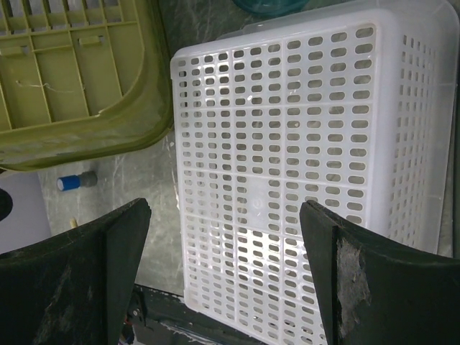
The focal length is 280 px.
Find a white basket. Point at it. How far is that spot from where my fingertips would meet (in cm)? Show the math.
Where the fingertips would meet: at (229, 202), depth ≈ 14.9 cm
White basket: at (323, 106), depth ≈ 19.6 cm
Ahead = object depth − fingertip depth = 19.6 − 14.9 = 4.7 cm
Right of the fingertips ≈ 6.4 cm
Down from the fingertips ≈ -6.2 cm
Distance = √(ahead² + right² + down²) = √(4.7² + 6.4² + (-6.2)²) = 10.1 cm
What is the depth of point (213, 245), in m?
0.279
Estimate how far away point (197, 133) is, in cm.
27.0
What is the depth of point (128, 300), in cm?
11.9
